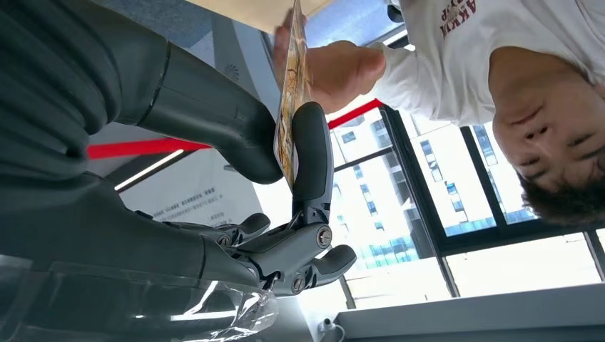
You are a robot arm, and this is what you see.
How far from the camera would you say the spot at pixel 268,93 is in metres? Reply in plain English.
In this image, the depth of the spot at pixel 268,93 is roughly 1.4 meters.
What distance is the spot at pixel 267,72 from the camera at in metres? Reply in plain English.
The distance from the camera to the spot at pixel 267,72 comes out to 1.4 meters.
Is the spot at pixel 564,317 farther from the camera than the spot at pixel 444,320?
no
